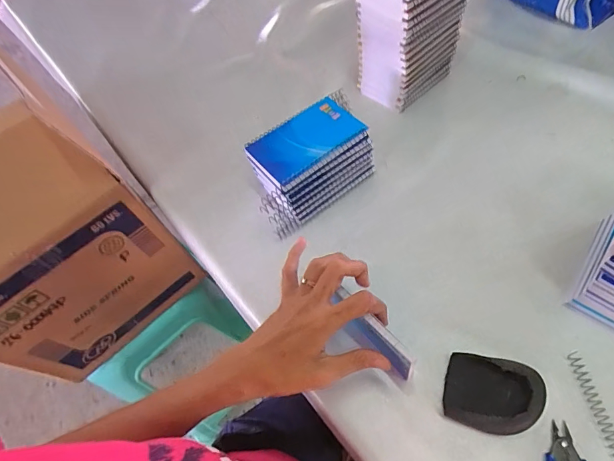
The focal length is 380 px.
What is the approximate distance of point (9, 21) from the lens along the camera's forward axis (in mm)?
856

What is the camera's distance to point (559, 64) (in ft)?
1.807

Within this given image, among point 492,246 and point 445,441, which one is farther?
point 492,246

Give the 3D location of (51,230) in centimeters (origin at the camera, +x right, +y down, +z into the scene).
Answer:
(-30.1, 0.0, 49.2)

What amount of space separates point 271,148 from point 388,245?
0.181 metres

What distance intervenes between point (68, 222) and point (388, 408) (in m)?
0.431

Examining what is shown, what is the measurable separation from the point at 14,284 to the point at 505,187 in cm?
61.8

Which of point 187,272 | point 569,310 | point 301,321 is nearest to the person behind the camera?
point 301,321

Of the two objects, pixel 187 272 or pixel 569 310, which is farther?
pixel 187 272

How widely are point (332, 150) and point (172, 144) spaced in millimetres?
283

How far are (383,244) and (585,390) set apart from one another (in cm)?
24.7

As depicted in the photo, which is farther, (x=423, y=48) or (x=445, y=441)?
(x=423, y=48)

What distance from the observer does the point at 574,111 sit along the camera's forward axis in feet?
1.651

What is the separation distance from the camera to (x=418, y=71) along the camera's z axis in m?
0.525

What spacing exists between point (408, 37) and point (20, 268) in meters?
0.545

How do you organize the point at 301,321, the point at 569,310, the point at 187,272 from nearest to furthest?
the point at 301,321, the point at 569,310, the point at 187,272

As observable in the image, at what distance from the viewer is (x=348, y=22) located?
24.93 inches

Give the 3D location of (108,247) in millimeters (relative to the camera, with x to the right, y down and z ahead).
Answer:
(-268, 23, 557)

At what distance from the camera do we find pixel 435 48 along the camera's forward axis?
51.3 cm

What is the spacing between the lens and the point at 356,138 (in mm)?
447

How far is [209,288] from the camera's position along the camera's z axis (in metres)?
0.752

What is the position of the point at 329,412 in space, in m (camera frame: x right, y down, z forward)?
(0.024, 0.178, 0.375)

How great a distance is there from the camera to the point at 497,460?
0.324 metres
